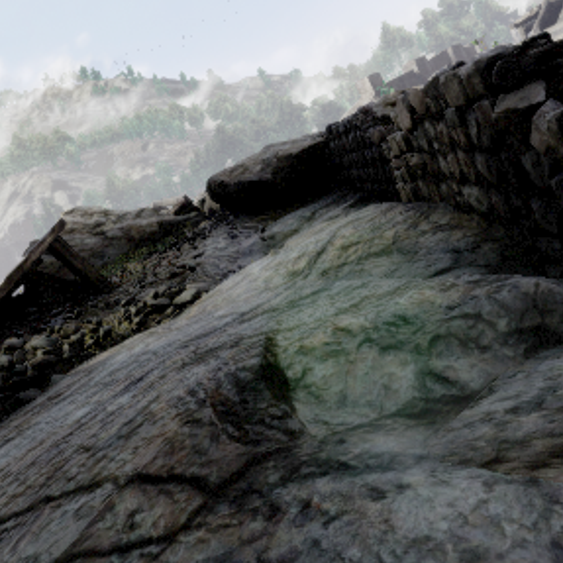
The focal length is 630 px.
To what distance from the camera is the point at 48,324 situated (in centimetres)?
560

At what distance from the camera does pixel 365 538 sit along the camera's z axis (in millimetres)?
1129

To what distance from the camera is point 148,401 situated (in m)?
2.15

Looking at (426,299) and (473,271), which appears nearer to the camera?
(426,299)

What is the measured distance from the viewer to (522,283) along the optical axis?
200 cm

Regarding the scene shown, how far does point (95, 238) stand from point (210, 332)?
8070mm

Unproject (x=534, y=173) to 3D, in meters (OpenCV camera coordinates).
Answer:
(0.83, -0.38, 2.30)

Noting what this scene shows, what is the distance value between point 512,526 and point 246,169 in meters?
8.08

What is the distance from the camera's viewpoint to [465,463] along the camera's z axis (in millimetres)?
1355

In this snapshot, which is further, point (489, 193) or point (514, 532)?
point (489, 193)

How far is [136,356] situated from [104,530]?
197 centimetres

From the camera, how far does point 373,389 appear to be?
182 cm

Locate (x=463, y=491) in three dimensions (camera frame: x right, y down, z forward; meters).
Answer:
(0.30, 0.35, 1.21)

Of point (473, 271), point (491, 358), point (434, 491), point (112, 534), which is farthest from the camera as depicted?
point (473, 271)

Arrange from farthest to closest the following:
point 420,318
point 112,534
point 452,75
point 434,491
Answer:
point 452,75 → point 420,318 → point 112,534 → point 434,491

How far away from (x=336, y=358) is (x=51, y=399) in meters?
2.09

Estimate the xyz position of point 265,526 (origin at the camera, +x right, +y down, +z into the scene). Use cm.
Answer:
(-4, 46, 126)

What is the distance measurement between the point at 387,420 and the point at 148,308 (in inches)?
147

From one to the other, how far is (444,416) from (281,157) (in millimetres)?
7243

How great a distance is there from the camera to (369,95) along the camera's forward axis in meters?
45.5

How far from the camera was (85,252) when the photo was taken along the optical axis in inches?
396

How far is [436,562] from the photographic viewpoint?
1.03 metres

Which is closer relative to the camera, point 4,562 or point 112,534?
point 112,534
